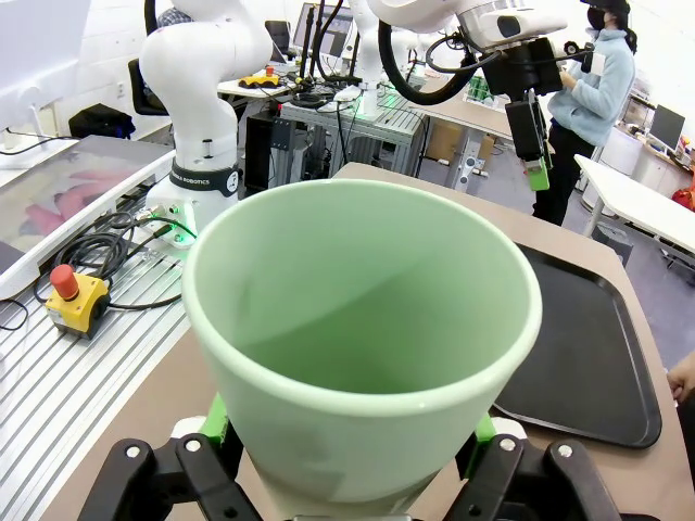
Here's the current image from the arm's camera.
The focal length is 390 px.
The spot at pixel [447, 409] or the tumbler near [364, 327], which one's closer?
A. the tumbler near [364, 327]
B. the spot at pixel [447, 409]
B.
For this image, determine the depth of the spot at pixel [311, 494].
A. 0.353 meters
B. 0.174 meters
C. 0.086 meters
C.
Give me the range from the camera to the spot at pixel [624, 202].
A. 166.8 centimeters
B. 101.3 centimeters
B.
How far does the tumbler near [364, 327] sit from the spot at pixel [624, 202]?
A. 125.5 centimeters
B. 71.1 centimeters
A.
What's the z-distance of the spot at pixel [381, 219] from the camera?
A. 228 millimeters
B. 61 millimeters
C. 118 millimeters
C.
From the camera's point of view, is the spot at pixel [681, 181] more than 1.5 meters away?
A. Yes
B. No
A.
